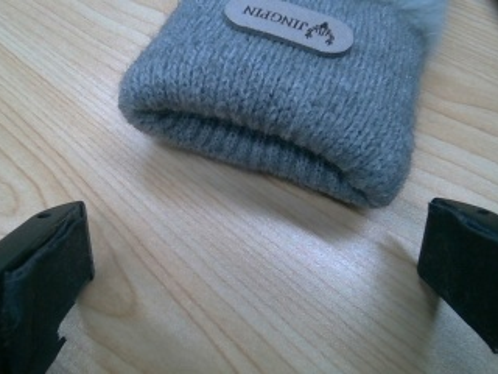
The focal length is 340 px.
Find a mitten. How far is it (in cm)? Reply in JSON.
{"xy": [296, 112], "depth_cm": 8.3}
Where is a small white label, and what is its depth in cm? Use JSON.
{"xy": [271, 17], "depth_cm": 9.0}
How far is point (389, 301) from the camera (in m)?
0.09
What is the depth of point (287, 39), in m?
0.09
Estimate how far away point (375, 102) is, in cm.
8.7
